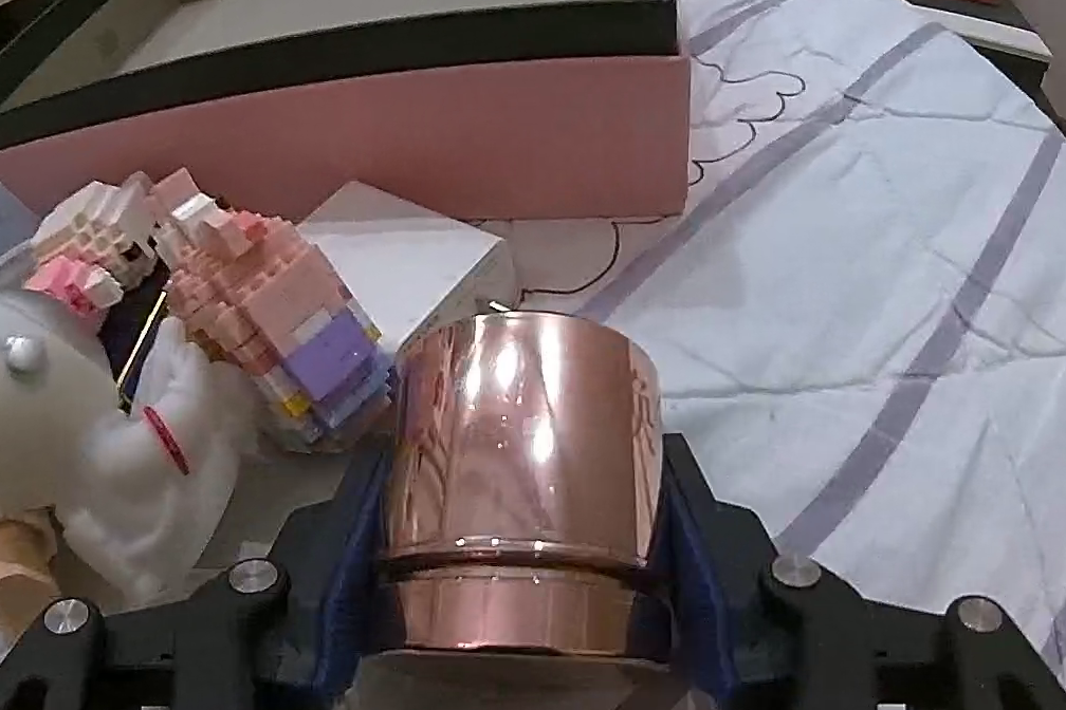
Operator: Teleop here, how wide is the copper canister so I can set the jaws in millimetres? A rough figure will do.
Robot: ~40 mm
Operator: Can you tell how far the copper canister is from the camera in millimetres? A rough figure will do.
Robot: ~85 mm
